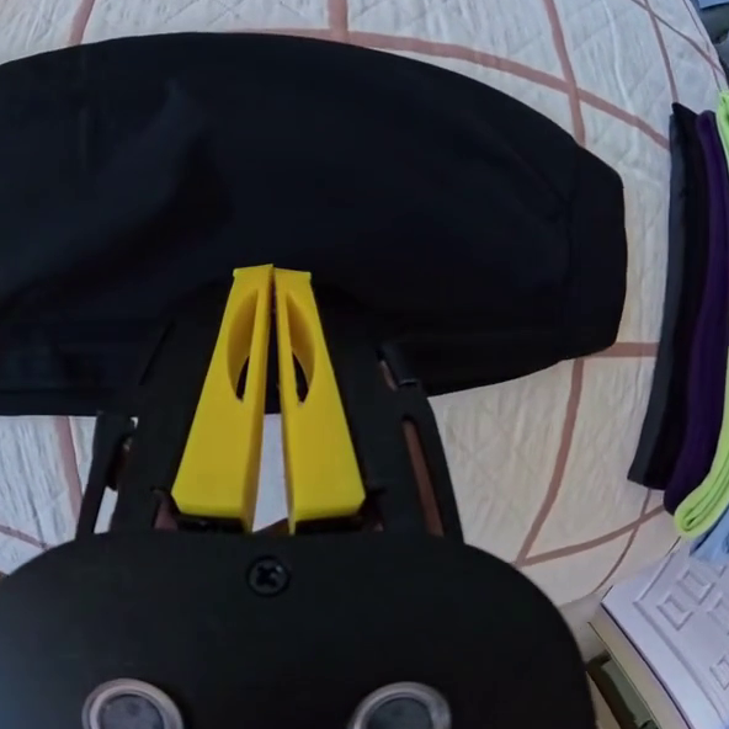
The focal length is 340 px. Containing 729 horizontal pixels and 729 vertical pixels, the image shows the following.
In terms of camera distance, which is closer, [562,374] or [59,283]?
[59,283]

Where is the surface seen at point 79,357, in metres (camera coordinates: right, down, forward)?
(-0.157, 0.001, 0.147)

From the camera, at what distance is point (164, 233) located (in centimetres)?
14.4

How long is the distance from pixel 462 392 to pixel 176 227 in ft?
0.630

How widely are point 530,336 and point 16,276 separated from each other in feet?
1.021

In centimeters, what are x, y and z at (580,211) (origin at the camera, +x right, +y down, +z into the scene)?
(14.7, -9.1, 19.2)

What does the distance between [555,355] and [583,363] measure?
4.4 centimetres

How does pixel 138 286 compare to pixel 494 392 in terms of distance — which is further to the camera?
pixel 494 392

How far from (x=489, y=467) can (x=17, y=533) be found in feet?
1.280

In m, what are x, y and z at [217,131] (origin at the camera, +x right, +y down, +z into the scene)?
(-0.070, -0.119, 0.138)

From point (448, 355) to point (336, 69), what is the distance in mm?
171

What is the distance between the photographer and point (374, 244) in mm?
170

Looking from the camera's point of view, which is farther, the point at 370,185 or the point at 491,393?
the point at 491,393

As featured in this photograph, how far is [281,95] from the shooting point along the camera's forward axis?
0.141m

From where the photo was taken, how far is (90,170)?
0.126m

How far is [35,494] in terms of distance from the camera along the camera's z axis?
0.565 ft

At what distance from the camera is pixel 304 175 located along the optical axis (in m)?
0.154

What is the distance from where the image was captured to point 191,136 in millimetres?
133

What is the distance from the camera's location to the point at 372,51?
0.475 ft

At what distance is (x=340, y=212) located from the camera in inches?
6.41

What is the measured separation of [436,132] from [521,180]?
0.194 feet
